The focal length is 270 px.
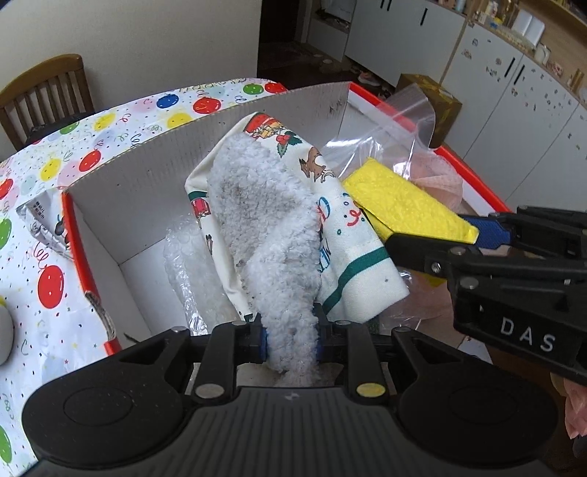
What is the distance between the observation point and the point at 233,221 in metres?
0.170

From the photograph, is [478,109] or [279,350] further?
[478,109]

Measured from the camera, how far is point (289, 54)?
7.038 feet

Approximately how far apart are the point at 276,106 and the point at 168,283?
0.583 feet

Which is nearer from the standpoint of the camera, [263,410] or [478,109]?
[263,410]

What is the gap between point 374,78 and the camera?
1.930m

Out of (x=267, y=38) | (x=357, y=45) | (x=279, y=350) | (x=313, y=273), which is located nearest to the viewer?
(x=279, y=350)

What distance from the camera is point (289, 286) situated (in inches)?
4.94

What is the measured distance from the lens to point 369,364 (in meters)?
0.071

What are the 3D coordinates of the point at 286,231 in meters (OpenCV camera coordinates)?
(-0.002, -0.006, 0.140)

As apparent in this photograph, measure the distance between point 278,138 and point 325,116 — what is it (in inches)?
5.08

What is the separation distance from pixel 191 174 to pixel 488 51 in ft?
5.757

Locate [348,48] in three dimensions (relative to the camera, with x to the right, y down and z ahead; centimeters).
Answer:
(49.7, -169.6, 190.4)

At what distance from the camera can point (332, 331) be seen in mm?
105

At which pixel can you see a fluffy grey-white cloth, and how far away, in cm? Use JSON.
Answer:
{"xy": [264, 220], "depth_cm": 15.3}

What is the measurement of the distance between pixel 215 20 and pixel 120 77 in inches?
16.74

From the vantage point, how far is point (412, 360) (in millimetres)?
69

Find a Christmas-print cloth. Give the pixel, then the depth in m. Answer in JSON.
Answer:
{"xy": [330, 206], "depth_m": 0.137}

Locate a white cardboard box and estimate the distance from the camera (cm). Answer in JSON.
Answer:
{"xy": [147, 176], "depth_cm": 18.1}

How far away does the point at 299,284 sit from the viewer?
129 mm
